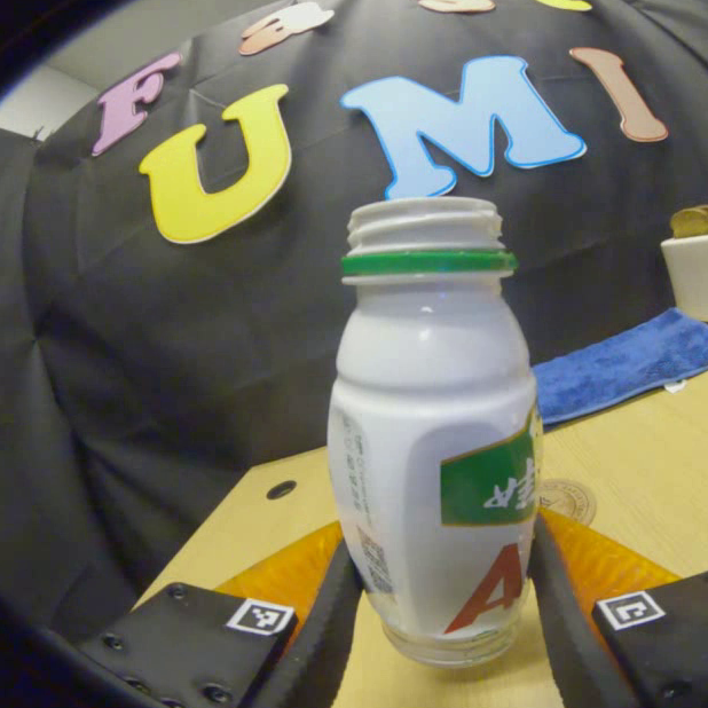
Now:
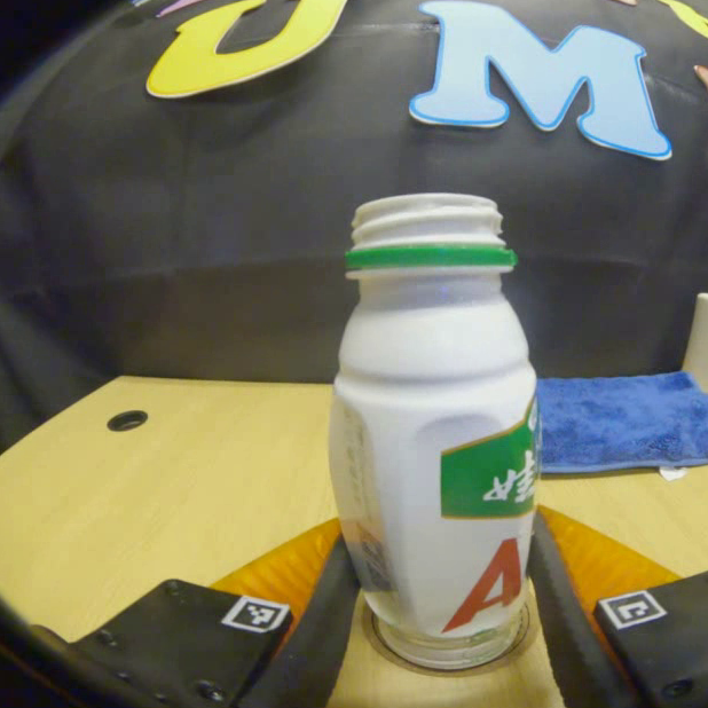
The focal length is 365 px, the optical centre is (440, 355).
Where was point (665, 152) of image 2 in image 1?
[581, 148]
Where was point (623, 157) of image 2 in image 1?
[552, 168]
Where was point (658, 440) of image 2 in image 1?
[653, 366]
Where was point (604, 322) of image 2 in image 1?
[597, 296]
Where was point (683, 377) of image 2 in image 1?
[672, 312]
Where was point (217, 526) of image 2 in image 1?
hidden
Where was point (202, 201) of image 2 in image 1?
[270, 314]
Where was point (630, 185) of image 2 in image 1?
[567, 185]
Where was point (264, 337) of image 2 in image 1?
hidden
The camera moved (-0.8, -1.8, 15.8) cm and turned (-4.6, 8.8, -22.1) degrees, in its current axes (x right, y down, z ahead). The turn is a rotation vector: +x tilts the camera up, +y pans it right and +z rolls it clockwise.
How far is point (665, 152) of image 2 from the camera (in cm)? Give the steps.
Match in image 1: (581, 148)
Lens distortion: too large to triangulate
Depth ~ 38.2 cm
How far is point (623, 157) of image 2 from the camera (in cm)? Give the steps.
Match in image 1: (552, 168)
Lens distortion: too large to triangulate
Depth ~ 38.5 cm
